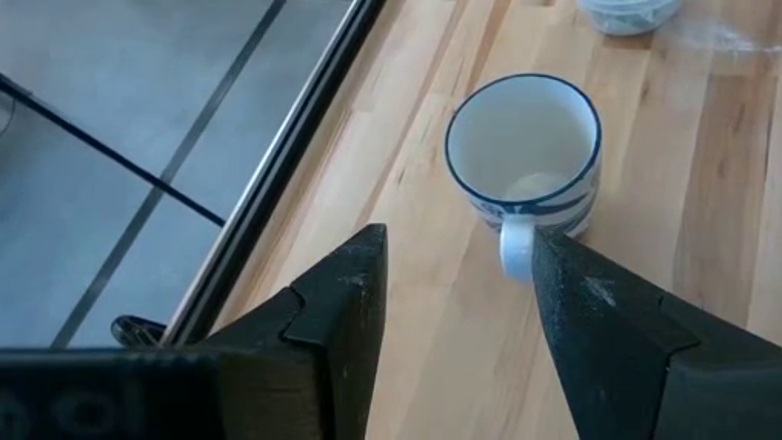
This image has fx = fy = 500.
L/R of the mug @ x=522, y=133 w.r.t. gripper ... Right
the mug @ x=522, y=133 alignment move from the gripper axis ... Right: 2.2 in, down: 1.4 in
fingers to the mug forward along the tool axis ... 8.9 in
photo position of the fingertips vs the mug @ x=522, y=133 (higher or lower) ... Lower
